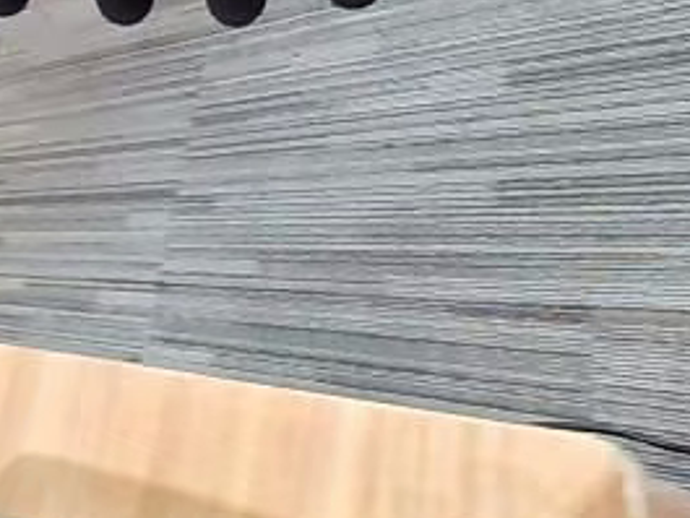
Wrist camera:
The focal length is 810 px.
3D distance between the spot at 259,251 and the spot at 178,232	0.18 metres
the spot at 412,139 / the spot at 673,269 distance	0.34 metres
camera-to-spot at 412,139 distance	1.01 metres
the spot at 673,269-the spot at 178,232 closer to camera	the spot at 673,269
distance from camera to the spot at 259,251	1.11 metres
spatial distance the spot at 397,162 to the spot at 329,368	0.26 metres
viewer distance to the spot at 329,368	0.98 metres
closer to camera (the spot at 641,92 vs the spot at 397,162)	the spot at 641,92
